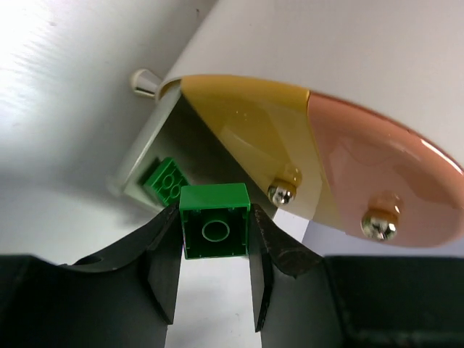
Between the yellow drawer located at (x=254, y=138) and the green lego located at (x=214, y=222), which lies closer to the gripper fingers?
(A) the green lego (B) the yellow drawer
A
